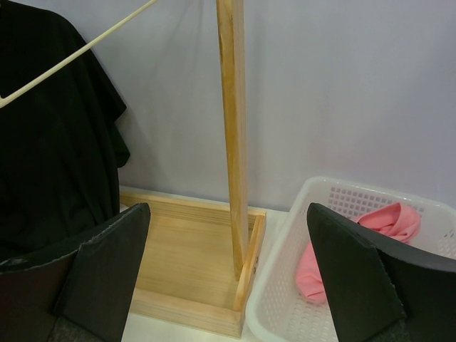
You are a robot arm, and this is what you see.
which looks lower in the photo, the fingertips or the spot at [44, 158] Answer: the fingertips
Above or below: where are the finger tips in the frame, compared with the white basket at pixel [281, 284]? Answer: above
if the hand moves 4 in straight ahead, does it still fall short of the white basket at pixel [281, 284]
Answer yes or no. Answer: no
